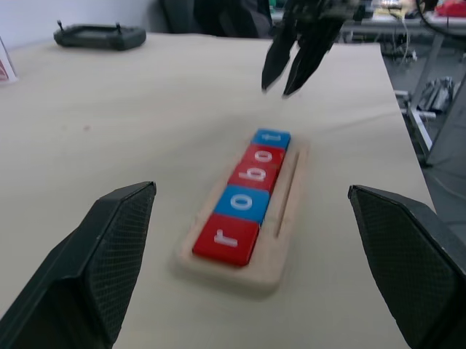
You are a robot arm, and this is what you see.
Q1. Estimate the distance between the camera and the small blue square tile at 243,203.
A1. Approximately 17.5 centimetres.

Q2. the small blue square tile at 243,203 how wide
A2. Approximately 2.9 centimetres.

